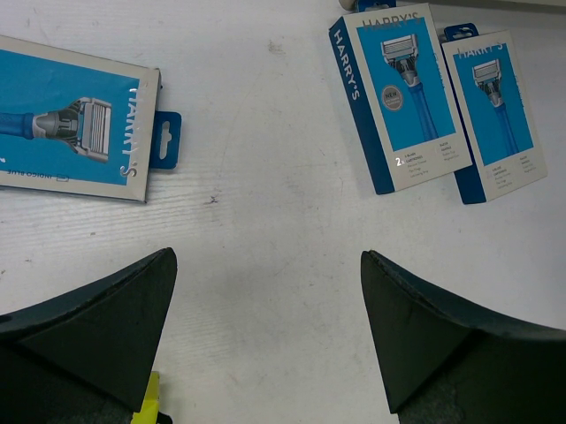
The fingertips would come level with the light blue razor pack at (81, 125) after a forward move of 142 mm.
The lateral offset of the light blue razor pack at (81, 125) from the gripper fingertips is 154 mm to the left.
